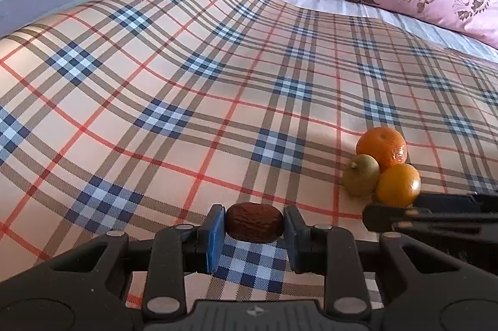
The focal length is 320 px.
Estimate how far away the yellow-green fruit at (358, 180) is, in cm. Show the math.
Actual size ~ 3.2 cm
Opposite edges: (353, 195), (368, 155)
Apparent size = sqrt((368 - 353)**2 + (195 - 155)**2) = 43 px
Depth = focal length * actual size / apparent size = 320 * 3.2 / 43 = 23.8 cm
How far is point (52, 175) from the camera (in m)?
0.18
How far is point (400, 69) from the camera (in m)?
0.42
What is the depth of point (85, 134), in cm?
21.6
